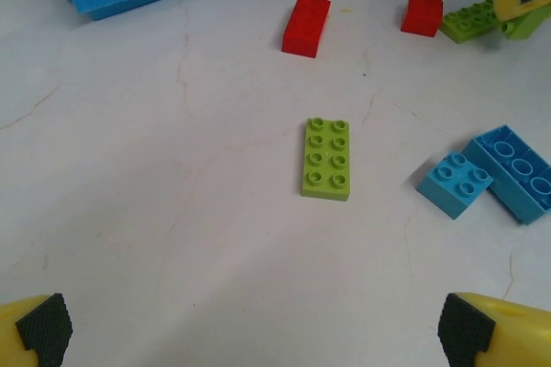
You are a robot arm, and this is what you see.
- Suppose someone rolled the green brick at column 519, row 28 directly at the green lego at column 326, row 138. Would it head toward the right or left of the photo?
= left
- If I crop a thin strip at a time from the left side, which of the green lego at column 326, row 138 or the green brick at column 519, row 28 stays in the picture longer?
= the green brick
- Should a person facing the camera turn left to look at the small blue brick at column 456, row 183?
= yes
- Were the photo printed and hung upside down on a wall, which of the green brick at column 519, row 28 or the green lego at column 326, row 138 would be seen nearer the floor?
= the green brick
